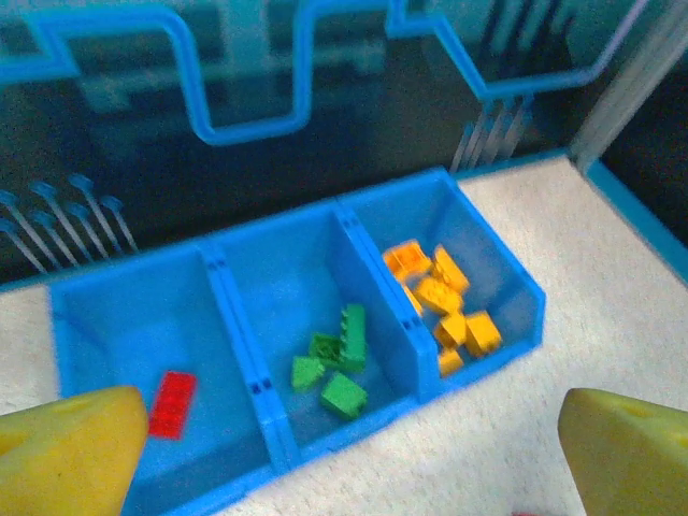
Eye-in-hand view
Prompt: Which way, left or right in the image, would the green lego located at 342,397 be shoved if the yellow brick located at 484,339 were pushed straight into it?
Response: Left

Prompt: Moving the blue tray located at 220,306 which way, left or right, would make it more off-centre in the picture?
Response: Left

Prompt: Would you disagree or agree that, from the camera's view, the yellow brick located at 484,339 is not on the gripper's left?
Response: Agree

